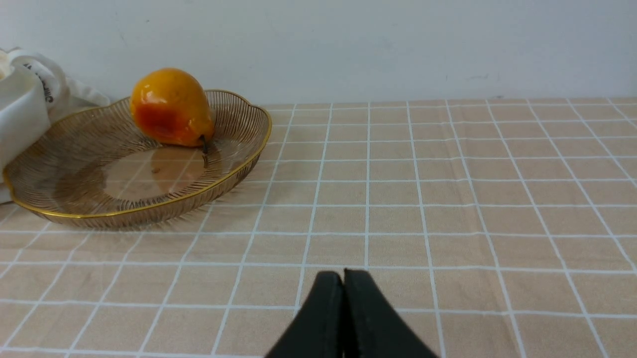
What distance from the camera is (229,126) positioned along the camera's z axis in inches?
20.26

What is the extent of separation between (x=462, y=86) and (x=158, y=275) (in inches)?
16.36

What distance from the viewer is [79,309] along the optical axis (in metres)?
0.324

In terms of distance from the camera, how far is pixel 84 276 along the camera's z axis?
351 millimetres

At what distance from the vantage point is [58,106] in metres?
0.480

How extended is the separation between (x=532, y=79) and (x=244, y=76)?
35.8cm

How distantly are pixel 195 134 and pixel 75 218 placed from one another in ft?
0.529

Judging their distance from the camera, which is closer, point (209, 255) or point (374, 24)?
point (209, 255)

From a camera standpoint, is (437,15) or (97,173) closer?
(97,173)

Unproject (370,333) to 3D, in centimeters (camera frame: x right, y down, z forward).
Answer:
(0.8, 2.7, 8.3)

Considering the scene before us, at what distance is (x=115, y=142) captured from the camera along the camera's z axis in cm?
51.0

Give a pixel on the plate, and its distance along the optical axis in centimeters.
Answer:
(59, 199), 43.0 centimeters

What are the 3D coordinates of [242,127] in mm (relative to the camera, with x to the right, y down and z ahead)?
(-95, -67, 503)

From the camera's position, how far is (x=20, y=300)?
1.094ft

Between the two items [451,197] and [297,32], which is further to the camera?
[297,32]

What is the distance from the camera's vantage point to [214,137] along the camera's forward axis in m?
0.516

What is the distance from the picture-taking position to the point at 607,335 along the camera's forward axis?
0.282 meters

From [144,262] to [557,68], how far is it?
1.632 ft
